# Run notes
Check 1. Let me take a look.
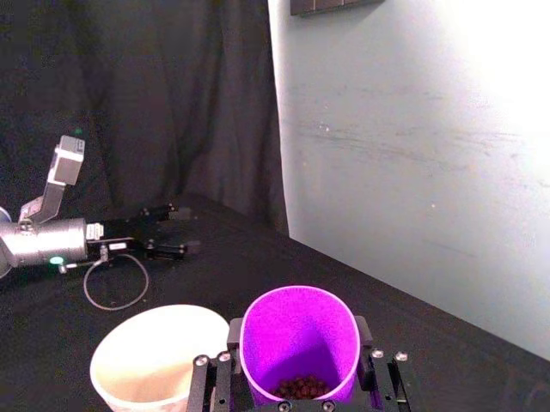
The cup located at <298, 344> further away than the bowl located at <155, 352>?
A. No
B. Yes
A
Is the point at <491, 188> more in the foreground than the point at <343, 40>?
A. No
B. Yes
B
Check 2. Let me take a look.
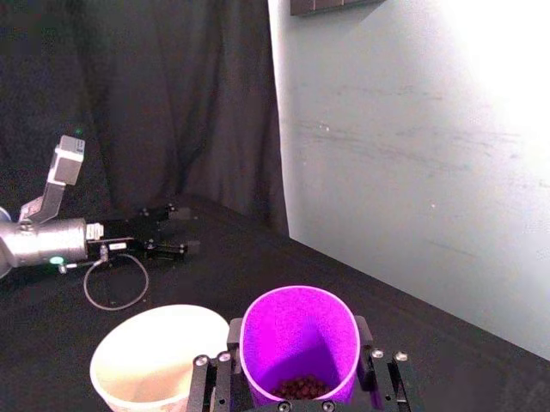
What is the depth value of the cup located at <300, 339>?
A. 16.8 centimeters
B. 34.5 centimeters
A
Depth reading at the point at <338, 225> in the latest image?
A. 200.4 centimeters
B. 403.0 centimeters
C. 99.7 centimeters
C
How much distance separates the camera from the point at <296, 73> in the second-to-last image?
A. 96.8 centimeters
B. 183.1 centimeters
A
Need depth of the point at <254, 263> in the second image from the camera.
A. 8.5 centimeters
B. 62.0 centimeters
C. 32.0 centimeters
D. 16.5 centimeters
B
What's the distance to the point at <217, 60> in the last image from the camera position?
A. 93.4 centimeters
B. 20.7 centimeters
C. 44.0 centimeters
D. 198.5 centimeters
A
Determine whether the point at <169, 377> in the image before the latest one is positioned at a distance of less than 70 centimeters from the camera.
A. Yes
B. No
A
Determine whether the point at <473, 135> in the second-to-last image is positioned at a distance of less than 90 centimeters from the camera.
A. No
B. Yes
B
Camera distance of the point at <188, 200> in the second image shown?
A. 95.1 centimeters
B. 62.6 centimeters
A
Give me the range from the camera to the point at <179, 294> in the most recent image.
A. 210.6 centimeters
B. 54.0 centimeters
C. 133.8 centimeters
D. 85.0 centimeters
B
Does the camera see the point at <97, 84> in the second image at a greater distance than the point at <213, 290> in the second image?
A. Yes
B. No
A
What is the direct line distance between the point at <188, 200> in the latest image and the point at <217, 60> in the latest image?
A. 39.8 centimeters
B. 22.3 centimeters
A
